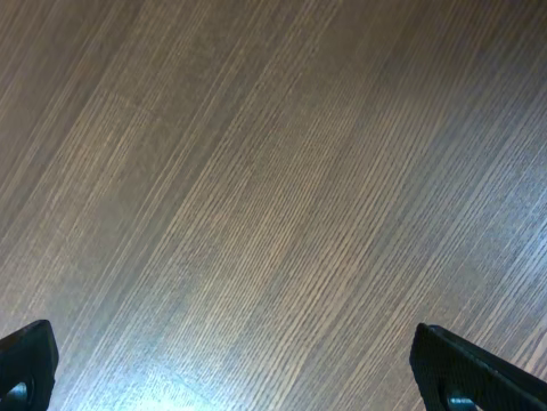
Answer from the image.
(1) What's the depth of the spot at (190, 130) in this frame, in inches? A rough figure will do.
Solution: 11 in
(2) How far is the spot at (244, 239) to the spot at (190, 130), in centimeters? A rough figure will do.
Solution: 10 cm
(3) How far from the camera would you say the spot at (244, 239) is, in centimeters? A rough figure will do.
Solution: 28 cm
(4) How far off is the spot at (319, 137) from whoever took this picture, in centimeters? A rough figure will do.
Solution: 28 cm
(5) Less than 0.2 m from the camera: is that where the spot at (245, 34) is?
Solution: No
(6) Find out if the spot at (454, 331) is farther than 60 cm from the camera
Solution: No
